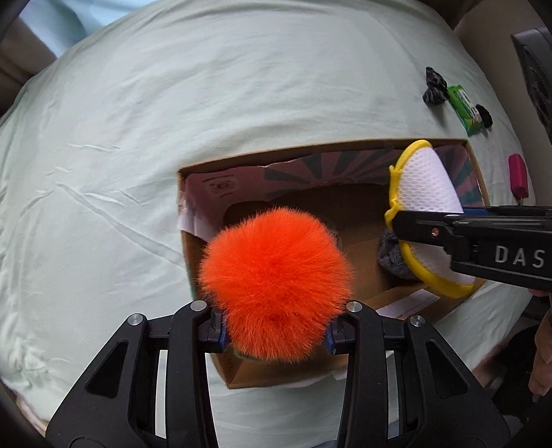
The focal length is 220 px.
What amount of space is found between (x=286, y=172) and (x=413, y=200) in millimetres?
105

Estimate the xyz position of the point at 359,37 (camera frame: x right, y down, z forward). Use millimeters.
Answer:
(178, -395, 307)

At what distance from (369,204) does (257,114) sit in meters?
0.191

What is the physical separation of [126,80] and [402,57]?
1.928ft

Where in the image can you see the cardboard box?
(362, 146)

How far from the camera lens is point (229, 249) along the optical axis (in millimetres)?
92

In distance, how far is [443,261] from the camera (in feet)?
0.398

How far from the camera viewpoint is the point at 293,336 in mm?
73

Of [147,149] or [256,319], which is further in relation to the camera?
[147,149]

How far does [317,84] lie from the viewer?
0.934 feet

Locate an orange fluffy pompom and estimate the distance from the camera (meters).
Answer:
(276, 284), 0.080 meters

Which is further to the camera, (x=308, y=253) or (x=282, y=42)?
(x=282, y=42)

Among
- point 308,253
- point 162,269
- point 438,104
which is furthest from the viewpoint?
point 438,104

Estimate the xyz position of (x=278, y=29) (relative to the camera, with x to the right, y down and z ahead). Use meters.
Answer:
(0.004, -0.385, 0.300)

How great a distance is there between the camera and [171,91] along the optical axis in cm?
28.2

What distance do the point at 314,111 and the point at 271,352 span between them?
0.977 feet

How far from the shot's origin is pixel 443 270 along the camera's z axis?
12.3cm

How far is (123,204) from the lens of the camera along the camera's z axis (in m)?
0.254

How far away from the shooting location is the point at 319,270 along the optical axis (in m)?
0.084
